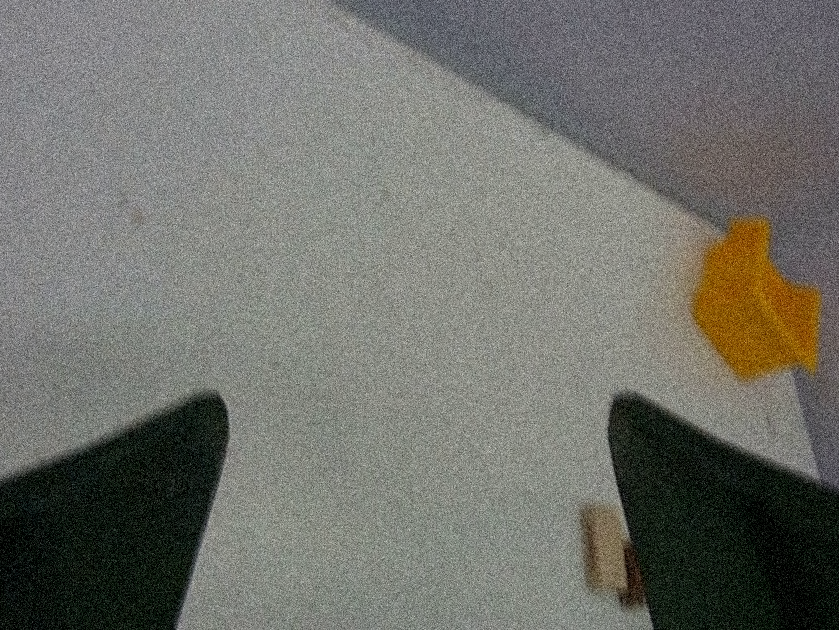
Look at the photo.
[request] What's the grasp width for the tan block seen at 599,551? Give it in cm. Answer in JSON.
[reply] {"answer_cm": 3.2}
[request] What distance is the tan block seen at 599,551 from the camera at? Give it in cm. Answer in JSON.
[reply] {"answer_cm": 46.2}
